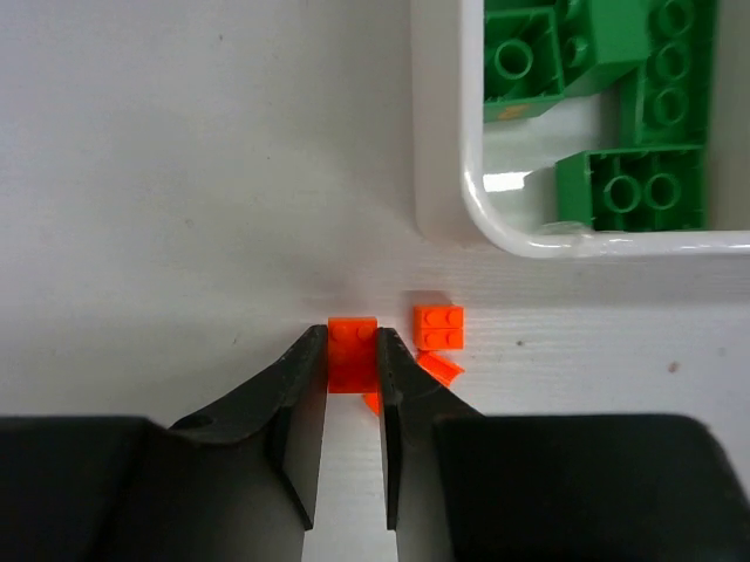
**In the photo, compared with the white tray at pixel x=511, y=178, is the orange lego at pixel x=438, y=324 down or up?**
down

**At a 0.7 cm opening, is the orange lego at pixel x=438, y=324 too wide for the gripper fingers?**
Yes.

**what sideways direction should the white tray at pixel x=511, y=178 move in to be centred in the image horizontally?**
left

